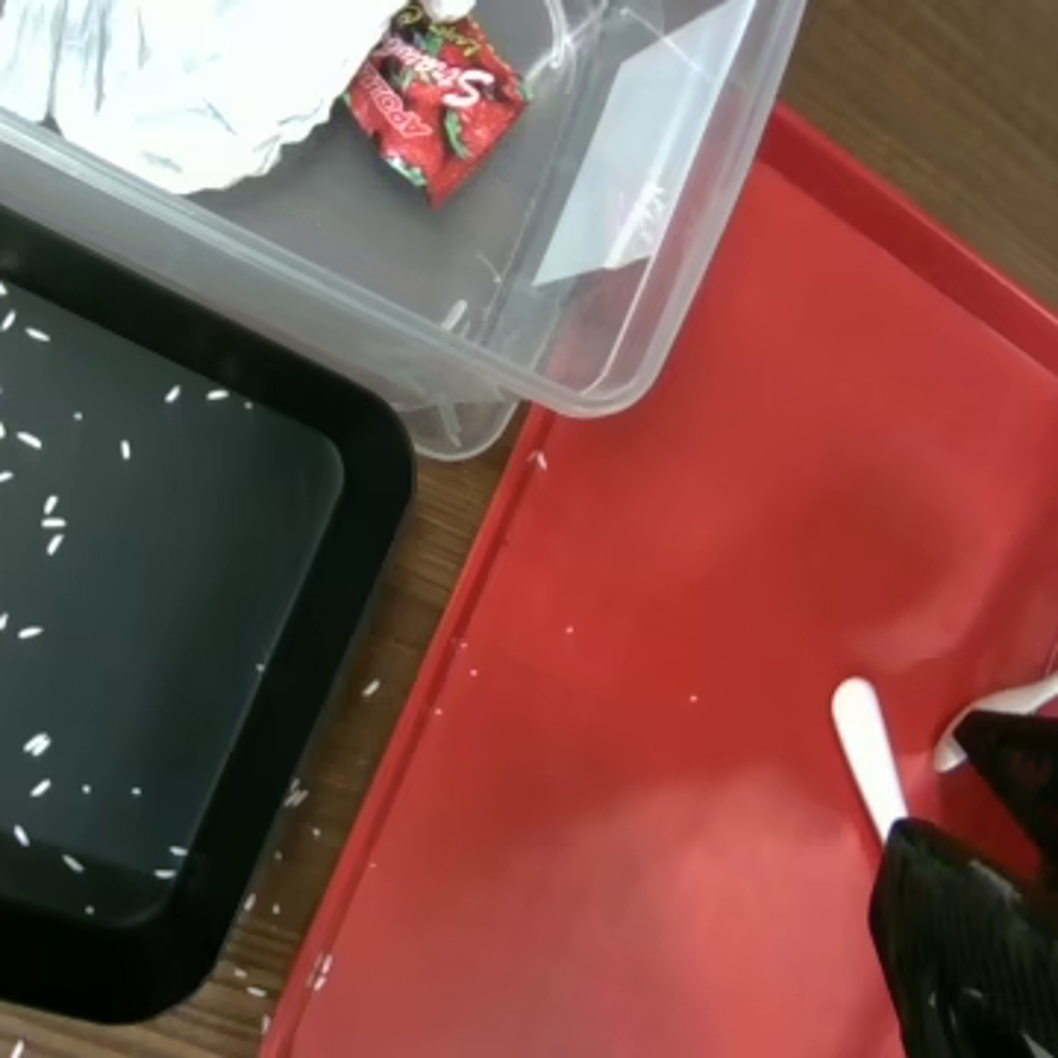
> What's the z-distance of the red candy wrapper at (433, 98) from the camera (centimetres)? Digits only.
29.7
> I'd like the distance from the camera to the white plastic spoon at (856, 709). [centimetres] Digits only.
37.5
